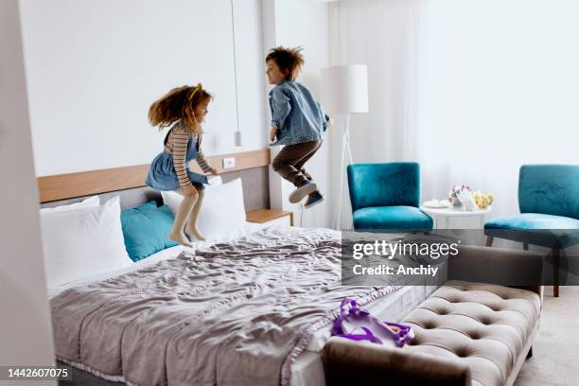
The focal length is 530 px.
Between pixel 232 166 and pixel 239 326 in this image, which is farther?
pixel 232 166

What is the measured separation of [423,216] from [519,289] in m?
1.52

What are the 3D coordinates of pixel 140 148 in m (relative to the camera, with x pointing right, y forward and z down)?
(-1.04, 3.70, -0.31)

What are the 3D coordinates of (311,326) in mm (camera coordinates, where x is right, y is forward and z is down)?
(86, 2057, 517)

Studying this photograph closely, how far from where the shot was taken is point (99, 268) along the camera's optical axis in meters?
2.92

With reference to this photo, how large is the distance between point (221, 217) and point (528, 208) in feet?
8.37

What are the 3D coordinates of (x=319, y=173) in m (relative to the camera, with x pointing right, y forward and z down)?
(0.30, 5.41, -0.20)

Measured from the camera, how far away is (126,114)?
11.7 ft

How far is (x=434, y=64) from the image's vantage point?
496cm

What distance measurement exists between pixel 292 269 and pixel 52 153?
158 centimetres

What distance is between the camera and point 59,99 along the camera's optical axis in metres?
3.17

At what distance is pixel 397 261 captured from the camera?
9.87 ft

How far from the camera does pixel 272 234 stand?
12.1 feet

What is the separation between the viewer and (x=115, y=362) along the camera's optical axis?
223 centimetres

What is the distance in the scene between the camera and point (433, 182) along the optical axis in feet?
16.8

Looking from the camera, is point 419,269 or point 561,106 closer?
point 419,269

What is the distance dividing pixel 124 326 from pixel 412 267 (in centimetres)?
156

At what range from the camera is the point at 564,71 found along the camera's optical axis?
14.4 feet

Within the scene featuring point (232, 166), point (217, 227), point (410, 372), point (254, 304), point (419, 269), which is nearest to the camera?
point (410, 372)

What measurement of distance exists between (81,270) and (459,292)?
2.04 m

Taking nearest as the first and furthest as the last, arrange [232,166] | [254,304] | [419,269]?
1. [254,304]
2. [419,269]
3. [232,166]

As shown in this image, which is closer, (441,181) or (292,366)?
(292,366)

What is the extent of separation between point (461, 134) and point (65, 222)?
11.7 ft
